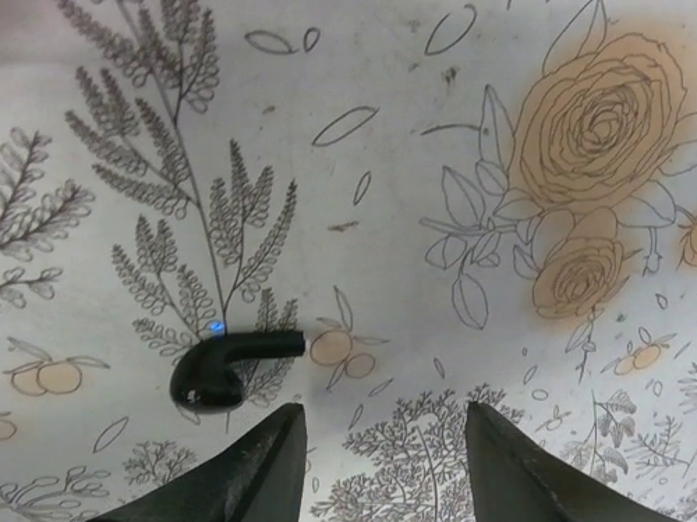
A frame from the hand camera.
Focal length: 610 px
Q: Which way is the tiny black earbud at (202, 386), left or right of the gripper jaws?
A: Left
